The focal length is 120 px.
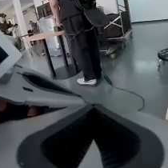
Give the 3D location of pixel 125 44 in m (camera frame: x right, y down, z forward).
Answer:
(0.991, -0.912, 2.684)

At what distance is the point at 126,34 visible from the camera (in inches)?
107.65

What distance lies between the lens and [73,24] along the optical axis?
113.6cm

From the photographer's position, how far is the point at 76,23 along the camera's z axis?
113.0 cm

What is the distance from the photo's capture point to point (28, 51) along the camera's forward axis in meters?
4.562

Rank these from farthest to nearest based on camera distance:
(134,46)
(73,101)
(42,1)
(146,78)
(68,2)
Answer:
(42,1) → (134,46) → (146,78) → (68,2) → (73,101)

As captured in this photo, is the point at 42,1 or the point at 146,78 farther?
the point at 42,1

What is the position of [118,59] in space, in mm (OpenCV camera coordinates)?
(606, -416, 2081)

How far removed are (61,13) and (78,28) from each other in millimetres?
235

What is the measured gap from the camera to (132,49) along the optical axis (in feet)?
7.674

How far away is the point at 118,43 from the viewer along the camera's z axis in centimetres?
240.4

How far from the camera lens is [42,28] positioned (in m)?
2.778

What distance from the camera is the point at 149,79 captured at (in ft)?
4.536

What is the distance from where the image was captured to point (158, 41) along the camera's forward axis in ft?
7.521

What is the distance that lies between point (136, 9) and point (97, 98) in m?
5.035

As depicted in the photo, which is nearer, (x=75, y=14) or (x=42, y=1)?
(x=75, y=14)

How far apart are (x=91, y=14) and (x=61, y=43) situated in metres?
1.222

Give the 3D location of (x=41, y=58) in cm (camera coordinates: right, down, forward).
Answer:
(-120.7, -69.7, 333.8)

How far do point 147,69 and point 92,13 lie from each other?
3.585 ft

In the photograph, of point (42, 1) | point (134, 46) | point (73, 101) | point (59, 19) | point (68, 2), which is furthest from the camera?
point (42, 1)

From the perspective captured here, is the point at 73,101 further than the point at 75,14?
No

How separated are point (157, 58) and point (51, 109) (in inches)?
81.23

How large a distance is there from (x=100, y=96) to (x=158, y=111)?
2.041 feet
